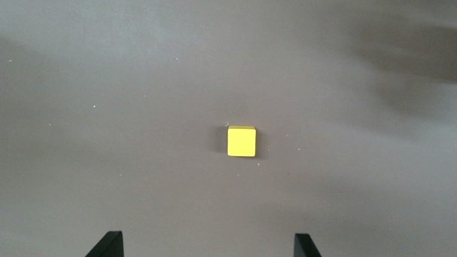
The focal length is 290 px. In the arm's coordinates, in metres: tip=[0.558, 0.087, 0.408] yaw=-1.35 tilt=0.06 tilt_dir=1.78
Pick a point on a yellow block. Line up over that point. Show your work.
Yellow block: at (241, 136)
Going straight down, the gripper lands at: (235, 144)
Offset right in the picture ≈ 0.010 m
Offset up in the picture ≈ 0.014 m
Picture right, in the arm's axes = (cos(yaw), sin(yaw)) = (cos(-1.35), sin(-1.35)) = (0.219, -0.976)
Picture up, in the arm's axes = (-sin(yaw), cos(yaw)) = (0.976, 0.219)
Move = offset right * picture right + offset up * picture up = 0.010 * (0.219, -0.976) + 0.014 * (0.976, 0.219) = (0.016, -0.007) m
Goal = tip + move = (0.558, 0.087) + (0.016, -0.007) = (0.574, 0.080) m
Distance to move = sqrt(0.016^2 + (-0.007)^2) = 0.017 m
Lined up before the move (within 0.02 m)? 0.017 < 0.02, so yes
